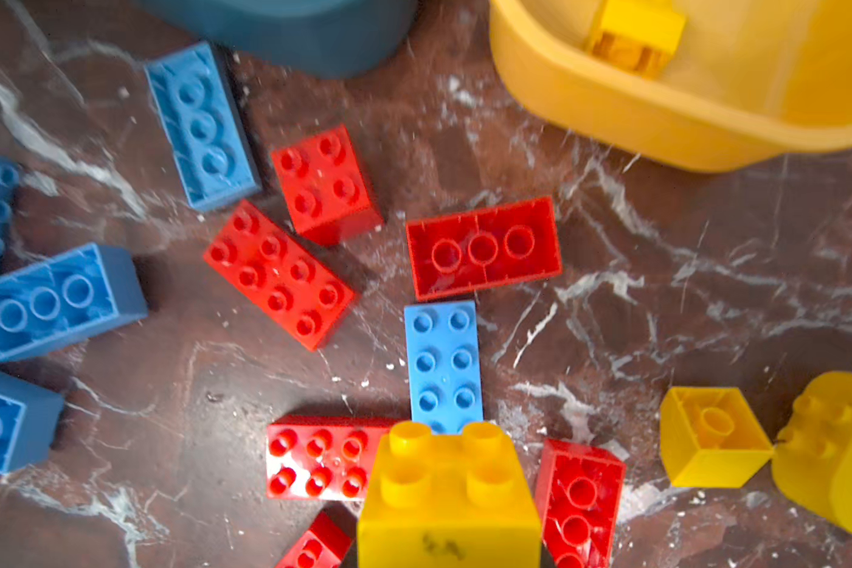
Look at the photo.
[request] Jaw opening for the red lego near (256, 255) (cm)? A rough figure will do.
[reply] 3 centimetres
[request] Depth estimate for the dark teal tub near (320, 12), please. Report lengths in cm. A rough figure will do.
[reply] 13 centimetres
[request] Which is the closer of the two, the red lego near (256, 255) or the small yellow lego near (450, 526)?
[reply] the small yellow lego
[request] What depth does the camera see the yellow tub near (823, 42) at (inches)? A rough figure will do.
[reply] 7 inches
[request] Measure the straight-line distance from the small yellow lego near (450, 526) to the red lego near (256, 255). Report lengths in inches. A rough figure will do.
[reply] 6 inches
